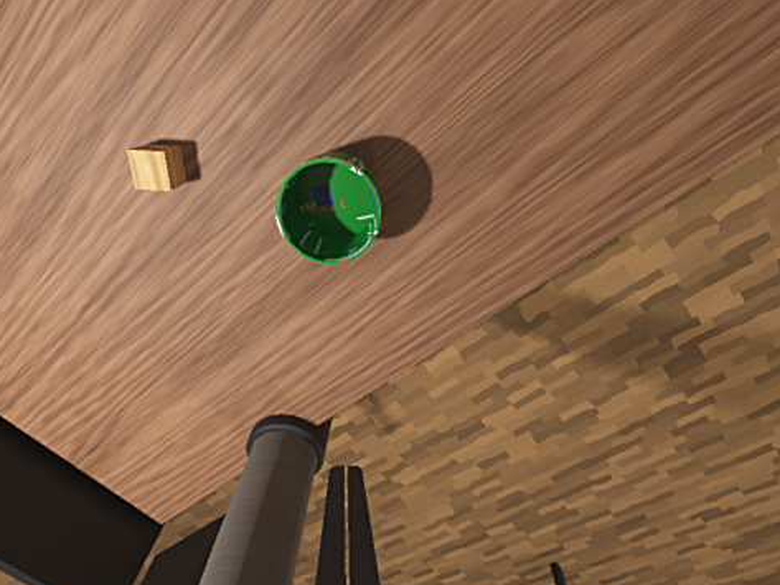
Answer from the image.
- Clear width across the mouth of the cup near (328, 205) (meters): 0.07
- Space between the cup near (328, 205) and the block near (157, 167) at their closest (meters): 0.09
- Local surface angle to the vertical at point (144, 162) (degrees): 90
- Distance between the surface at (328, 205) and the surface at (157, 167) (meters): 0.14
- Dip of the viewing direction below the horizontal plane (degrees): 65
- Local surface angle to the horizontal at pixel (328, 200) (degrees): 0
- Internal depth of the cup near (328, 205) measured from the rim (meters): 0.05
